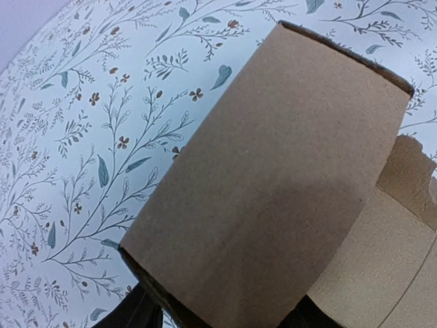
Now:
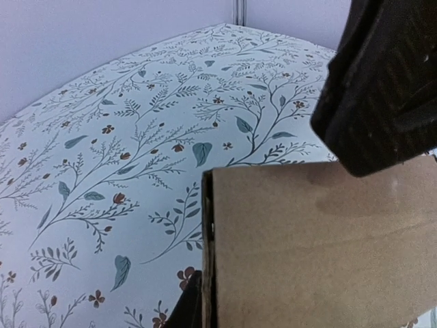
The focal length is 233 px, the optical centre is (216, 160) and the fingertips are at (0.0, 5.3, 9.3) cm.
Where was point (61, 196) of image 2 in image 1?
[181, 18]
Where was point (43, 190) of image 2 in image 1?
[164, 13]
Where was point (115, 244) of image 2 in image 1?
[222, 56]
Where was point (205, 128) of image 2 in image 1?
out of view
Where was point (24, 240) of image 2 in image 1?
[142, 50]
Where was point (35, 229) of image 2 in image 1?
[153, 42]
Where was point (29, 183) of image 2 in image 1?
[149, 9]
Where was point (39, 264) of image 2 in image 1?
[152, 67]
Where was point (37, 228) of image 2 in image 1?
[155, 41]
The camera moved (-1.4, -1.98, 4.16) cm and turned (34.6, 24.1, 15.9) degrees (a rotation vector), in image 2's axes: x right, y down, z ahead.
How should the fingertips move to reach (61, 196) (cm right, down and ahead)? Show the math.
Match in image 1: (181, 18)
Lens distortion: too large to triangulate
Depth ≈ 19.1 cm
Right of the camera ≈ -15.1 cm
Down from the camera ≈ 3.5 cm
Offset = (right, down, depth) − fingertips = (-15.1, 3.5, 19.1) − (0.0, 5.3, 9.3) = (-15.1, -1.8, 9.8) cm
Between the fingers? no
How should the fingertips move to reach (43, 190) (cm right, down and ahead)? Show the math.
Match in image 1: (164, 13)
Lens distortion: too large to triangulate
Depth ≈ 19.6 cm
Right of the camera ≈ -18.1 cm
Down from the camera ≈ 3.1 cm
Offset = (right, down, depth) − fingertips = (-18.1, 3.1, 19.6) − (0.0, 5.3, 9.3) = (-18.1, -2.2, 10.3) cm
Between the fingers? no
